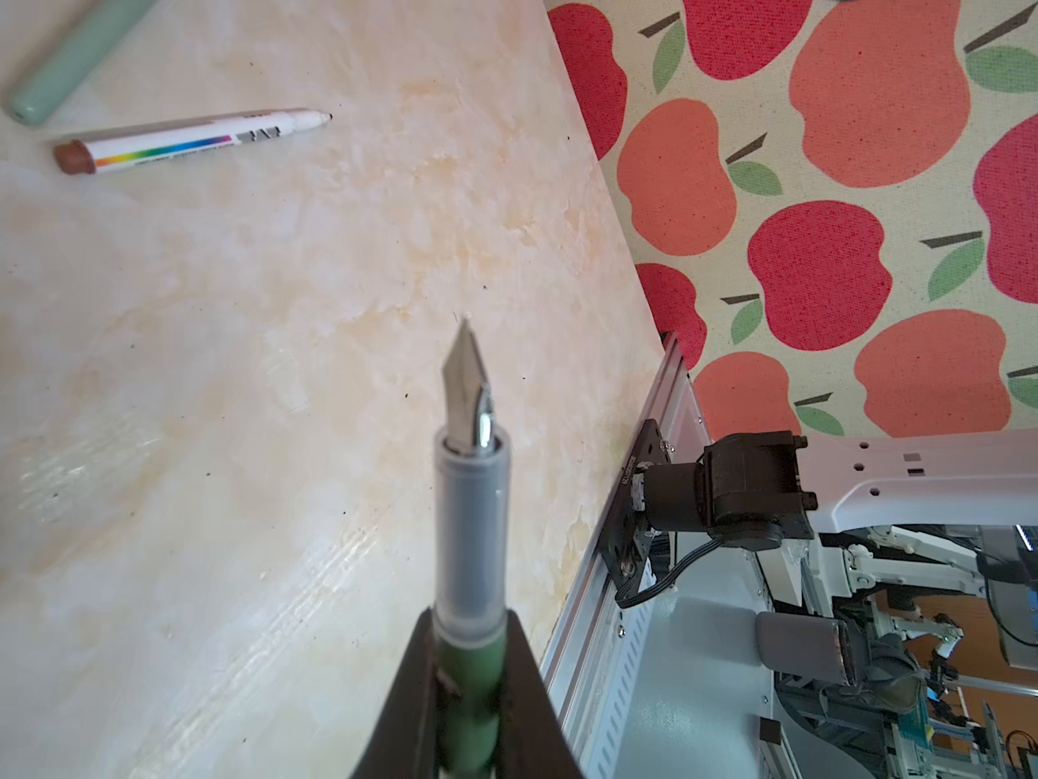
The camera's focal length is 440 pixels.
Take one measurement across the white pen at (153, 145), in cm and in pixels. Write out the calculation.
Physical size ≈ 12.6 cm
Opposite edges: (56, 160), (328, 121)
Size in pixels = √((328 - 56)² + (160 - 121)²) = 275 px
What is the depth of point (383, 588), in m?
0.222
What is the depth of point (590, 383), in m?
0.432
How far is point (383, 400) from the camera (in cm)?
24.2
